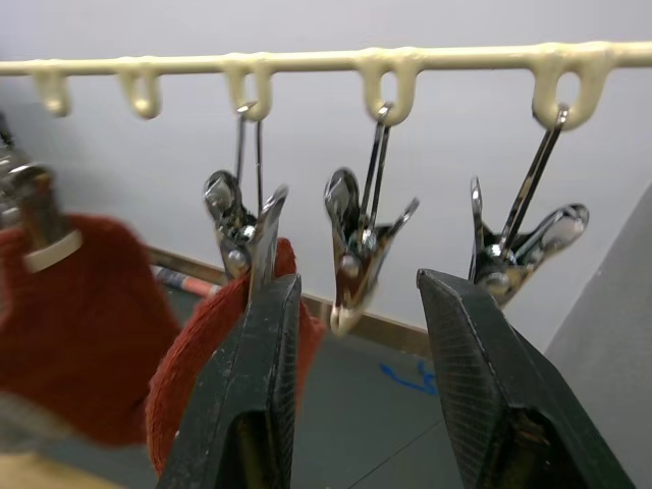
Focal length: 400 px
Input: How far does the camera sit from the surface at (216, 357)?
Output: 7.0 centimetres.
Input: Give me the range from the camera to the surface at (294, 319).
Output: 8.2 centimetres.
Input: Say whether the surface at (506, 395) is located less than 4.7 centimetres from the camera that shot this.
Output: No.
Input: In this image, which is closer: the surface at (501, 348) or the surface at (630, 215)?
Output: The surface at (501, 348).
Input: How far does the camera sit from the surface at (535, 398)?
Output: 6.0 centimetres.
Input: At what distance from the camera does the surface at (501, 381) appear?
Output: 6.2 centimetres.
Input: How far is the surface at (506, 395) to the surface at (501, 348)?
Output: 0.9 centimetres.
